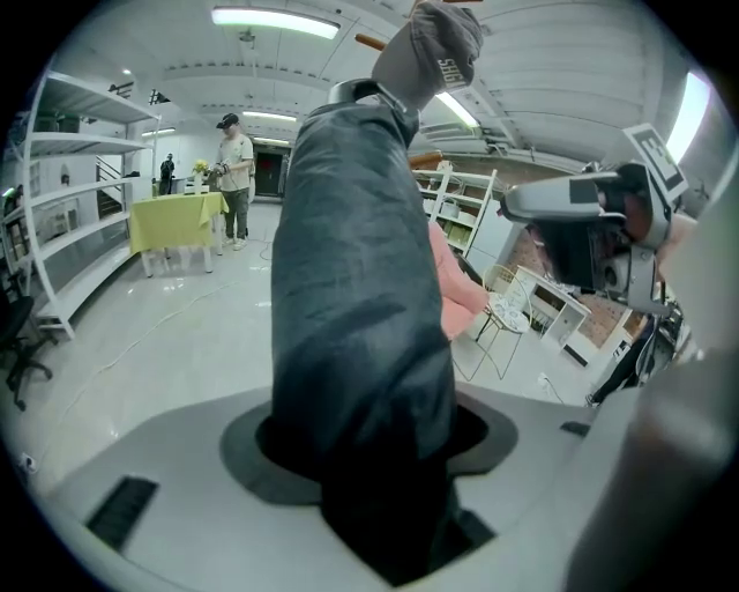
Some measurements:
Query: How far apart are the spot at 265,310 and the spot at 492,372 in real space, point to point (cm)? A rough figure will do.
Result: approx. 180 centimetres
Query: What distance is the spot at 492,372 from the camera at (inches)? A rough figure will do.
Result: approx. 45 inches
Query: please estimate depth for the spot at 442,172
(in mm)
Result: approx. 2694 millimetres
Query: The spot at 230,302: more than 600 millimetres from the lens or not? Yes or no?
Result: yes
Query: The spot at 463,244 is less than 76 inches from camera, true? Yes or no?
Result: no
